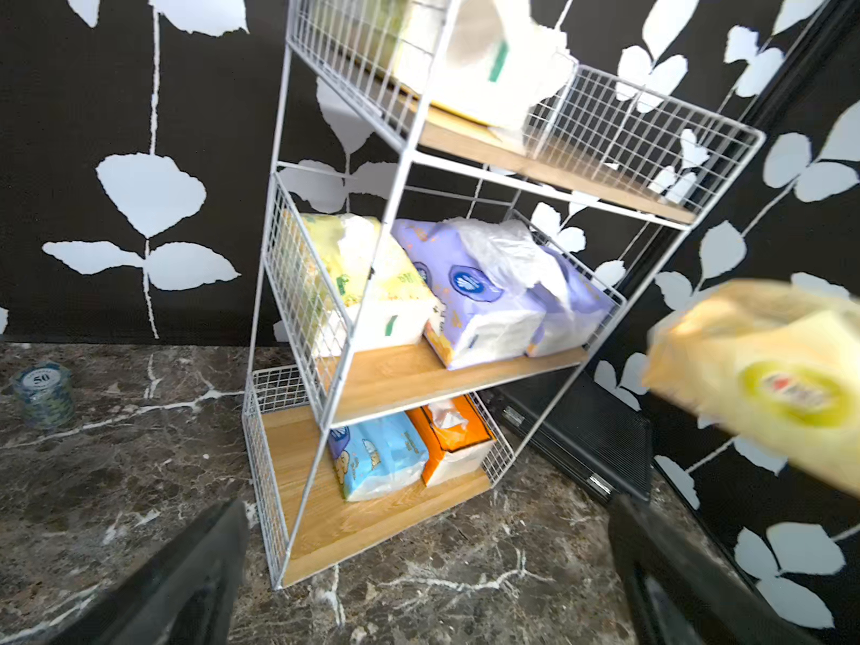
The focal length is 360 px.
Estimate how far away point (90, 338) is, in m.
0.473
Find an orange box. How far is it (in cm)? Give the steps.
Position in the image: (460, 446)
Endpoints: (426, 446), (488, 429)
Apparent span = √((488 - 426)² + (446 - 429)²) = 64 px
Actual span ≈ 8.9 cm
Depth = focal length · actual span / apparent span = 360 · 8.9 / 64 = 50.1 cm
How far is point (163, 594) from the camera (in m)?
0.060
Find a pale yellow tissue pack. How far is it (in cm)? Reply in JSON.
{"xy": [818, 374], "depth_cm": 15.1}
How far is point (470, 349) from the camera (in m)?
0.284
